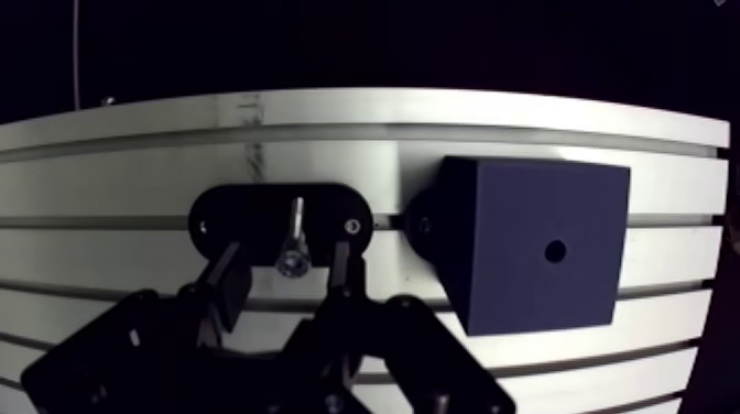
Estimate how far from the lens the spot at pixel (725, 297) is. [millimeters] 266 millimeters
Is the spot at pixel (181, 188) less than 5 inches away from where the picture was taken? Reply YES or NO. NO
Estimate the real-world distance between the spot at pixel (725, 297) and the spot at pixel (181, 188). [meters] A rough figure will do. 0.43 meters
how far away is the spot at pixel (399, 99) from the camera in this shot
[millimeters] 222 millimeters
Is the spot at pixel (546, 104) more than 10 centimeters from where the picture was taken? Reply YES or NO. YES
